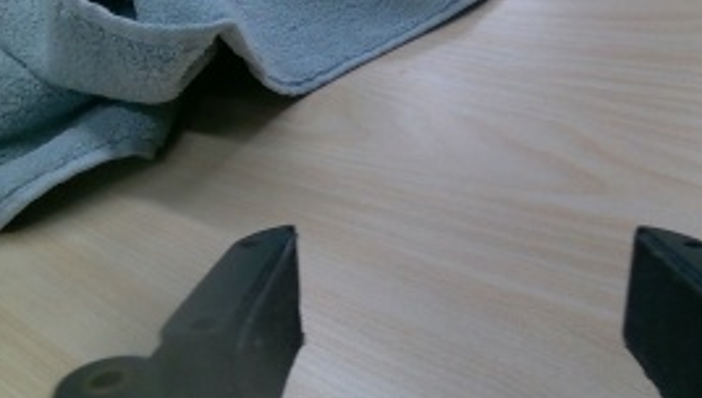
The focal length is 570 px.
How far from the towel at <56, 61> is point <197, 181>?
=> 7.1 cm
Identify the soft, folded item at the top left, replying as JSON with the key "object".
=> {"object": "towel"}
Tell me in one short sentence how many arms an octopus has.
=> An octopus has eight arms.
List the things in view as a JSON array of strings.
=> ["towel", "wood-grain surface", "gripper fingers"]
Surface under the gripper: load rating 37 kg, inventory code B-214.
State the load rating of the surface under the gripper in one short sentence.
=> The surface has a load rating of 37 kg.
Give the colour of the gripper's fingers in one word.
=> Black
